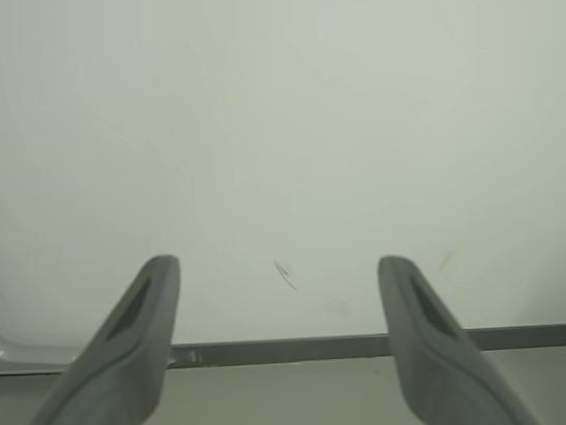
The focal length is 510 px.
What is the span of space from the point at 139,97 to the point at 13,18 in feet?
0.591

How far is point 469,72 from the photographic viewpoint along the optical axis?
67.7 cm

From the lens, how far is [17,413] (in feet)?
2.561

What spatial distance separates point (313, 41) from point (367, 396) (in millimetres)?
537

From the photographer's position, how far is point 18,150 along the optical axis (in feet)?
2.289

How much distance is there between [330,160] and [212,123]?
0.174 m

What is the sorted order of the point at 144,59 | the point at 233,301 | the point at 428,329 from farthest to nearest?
the point at 233,301 > the point at 144,59 > the point at 428,329

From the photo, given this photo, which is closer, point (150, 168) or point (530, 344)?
point (150, 168)

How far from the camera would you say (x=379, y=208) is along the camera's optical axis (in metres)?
0.762

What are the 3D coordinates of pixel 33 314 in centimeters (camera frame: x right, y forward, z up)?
(-39.4, 80.5, -16.2)

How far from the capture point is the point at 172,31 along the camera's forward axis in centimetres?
64.6

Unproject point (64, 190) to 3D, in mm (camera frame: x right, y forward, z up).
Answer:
(-311, 725, 31)

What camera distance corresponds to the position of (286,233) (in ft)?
2.536

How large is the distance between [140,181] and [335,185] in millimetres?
281

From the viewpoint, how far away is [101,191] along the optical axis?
0.729 metres

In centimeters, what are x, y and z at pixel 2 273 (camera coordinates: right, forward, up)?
(-42.5, 77.2, -9.4)

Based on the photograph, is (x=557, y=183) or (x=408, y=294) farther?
(x=557, y=183)

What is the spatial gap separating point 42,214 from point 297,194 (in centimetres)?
37.1

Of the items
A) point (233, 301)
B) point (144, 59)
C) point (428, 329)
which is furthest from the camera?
point (233, 301)

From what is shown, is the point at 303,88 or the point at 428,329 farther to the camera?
the point at 303,88

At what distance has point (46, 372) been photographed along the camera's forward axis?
77.3cm

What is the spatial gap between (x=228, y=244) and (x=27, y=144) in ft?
1.033

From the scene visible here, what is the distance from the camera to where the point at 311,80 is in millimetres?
677
